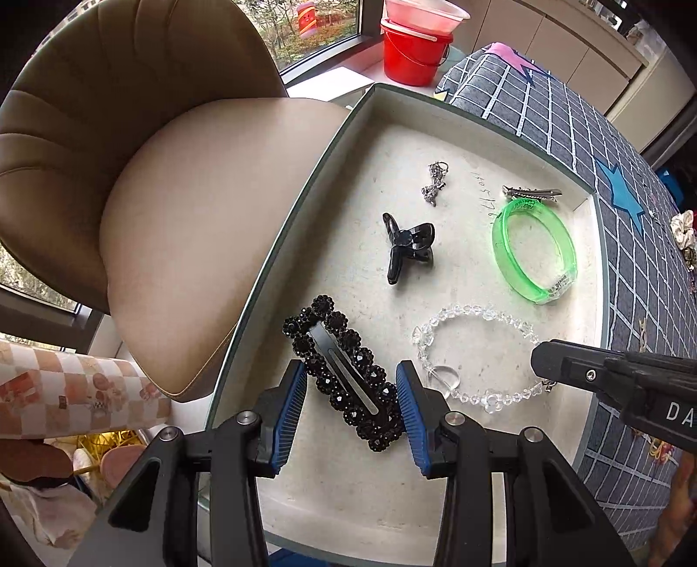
Measured from the camera, the beige chair located at x=174, y=217 is 29.6 centimeters away.
The estimated depth of the white tray located at x=479, y=117 from the camera is 15.2 centimeters.
The camera depth at the small silver charm located at x=435, y=183 is 16.6 centimeters.
The range from the camera to the silver clip located at x=531, y=192 is 16.8 centimeters.
The camera is separated from the spot at x=439, y=125 by 17.3 centimeters.
The estimated depth of the black beaded hair clip located at x=343, y=371 from the camera is 11.5 centimeters.
Comparing the spot at x=299, y=497 and the spot at x=142, y=437, the more distant object is the spot at x=142, y=437.
Along the camera's viewing axis, the spot at x=485, y=90 is 21.5 centimeters out.
